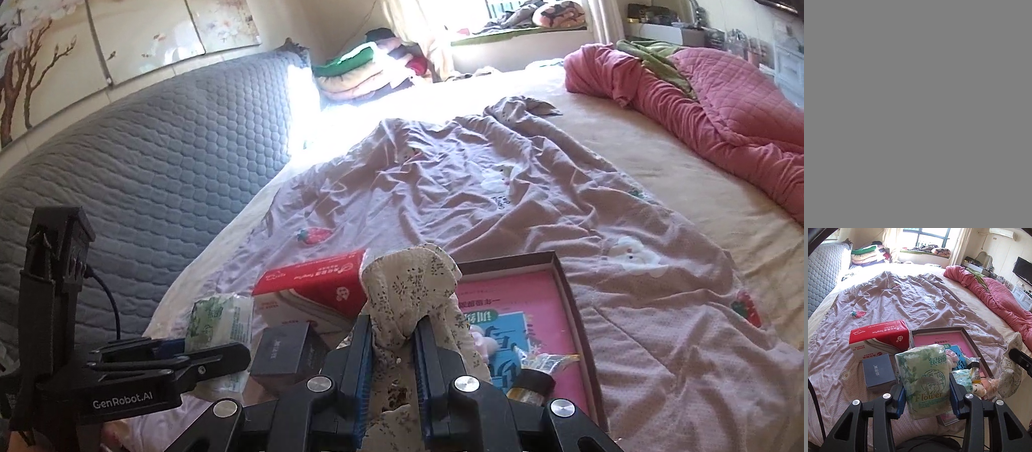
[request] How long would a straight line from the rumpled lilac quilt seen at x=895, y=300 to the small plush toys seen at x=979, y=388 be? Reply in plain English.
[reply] The rumpled lilac quilt seen at x=895, y=300 and the small plush toys seen at x=979, y=388 are 53.9 centimetres apart.
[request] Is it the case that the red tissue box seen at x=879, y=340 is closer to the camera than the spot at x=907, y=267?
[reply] Yes.
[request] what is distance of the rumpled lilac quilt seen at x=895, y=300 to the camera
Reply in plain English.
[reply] The image puts the rumpled lilac quilt seen at x=895, y=300 at a depth of 52.8 centimetres.
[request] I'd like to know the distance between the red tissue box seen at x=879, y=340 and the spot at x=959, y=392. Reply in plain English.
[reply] Taking depth into account, the red tissue box seen at x=879, y=340 and the spot at x=959, y=392 are 24.5 centimetres apart.
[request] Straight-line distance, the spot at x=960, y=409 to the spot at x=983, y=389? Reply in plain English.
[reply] The spot at x=983, y=389 lies at a distance from the spot at x=960, y=409 of about 24.7 centimetres.
